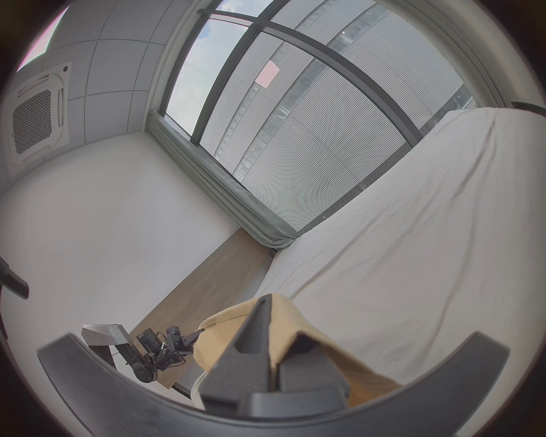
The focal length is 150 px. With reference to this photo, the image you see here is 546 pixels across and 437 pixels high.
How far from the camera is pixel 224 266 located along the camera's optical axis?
1.16m

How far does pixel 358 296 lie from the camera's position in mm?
384

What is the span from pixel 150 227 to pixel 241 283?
904 mm

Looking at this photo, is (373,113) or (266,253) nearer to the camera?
(373,113)

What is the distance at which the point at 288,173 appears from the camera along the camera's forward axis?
4.176ft

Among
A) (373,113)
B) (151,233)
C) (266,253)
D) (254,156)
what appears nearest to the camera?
(373,113)

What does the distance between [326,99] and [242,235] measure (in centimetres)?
141.5

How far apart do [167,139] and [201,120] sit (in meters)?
0.49

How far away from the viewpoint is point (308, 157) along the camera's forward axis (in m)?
1.15

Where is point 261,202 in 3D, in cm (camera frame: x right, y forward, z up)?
(-11.1, 142.7, 15.6)

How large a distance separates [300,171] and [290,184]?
14.6 cm

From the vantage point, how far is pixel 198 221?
4.340 feet

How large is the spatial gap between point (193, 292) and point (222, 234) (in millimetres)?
615

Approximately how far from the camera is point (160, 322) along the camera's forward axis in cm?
66.5

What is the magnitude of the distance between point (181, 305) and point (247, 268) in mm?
624

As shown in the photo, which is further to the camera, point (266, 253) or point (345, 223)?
point (266, 253)

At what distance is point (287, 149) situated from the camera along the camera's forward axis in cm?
118.6

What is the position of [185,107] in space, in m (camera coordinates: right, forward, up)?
(-1.052, 1.355, 1.340)

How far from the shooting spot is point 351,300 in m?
0.40

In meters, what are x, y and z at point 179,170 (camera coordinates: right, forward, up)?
(-1.118, 1.551, 0.576)

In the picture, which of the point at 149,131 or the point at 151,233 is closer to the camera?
the point at 151,233

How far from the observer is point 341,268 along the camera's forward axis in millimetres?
557

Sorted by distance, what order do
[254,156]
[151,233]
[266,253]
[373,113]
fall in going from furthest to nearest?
1. [266,253]
2. [254,156]
3. [151,233]
4. [373,113]
